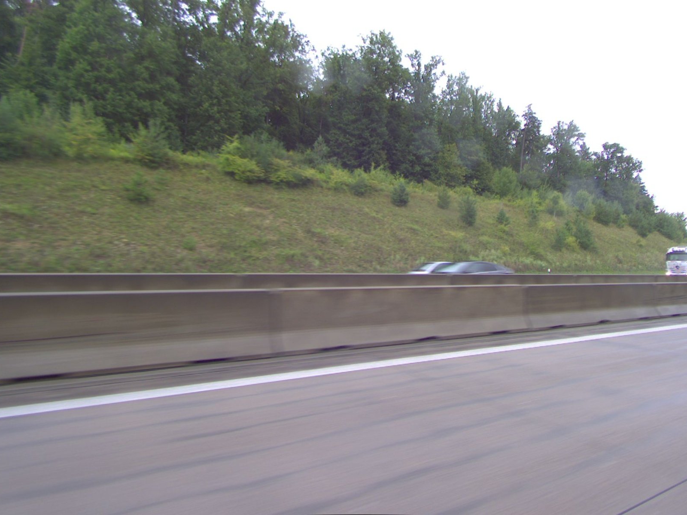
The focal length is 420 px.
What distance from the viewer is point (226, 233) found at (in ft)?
104

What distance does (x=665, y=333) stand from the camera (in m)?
9.33

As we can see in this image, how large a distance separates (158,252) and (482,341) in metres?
24.9

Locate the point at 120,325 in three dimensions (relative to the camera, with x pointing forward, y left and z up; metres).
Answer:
(5.80, 2.98, -0.88)

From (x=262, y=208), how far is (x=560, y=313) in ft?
95.7

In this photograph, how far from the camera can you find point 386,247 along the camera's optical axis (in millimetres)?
37519

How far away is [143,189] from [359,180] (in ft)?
70.8

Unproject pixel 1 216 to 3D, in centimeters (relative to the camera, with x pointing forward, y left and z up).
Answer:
(2599, 2019, 230)

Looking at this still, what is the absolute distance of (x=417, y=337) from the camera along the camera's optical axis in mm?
8026

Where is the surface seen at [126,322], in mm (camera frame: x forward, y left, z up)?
(5832, 2908, -845)

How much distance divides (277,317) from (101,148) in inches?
1364

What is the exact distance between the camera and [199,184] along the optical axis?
36.1 m

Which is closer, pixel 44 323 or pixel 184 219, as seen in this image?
pixel 44 323

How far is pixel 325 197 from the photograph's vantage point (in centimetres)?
4151

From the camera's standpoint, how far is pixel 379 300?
774cm

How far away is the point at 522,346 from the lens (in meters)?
7.29

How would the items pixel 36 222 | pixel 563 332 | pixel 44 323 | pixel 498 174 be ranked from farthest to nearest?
pixel 498 174
pixel 36 222
pixel 563 332
pixel 44 323

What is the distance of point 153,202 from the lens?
32065 millimetres

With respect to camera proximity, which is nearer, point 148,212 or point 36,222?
point 36,222

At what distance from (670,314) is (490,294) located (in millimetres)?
4316

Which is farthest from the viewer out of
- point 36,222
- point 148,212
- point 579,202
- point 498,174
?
point 579,202

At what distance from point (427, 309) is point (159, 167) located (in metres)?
32.1

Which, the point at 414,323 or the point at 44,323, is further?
the point at 414,323
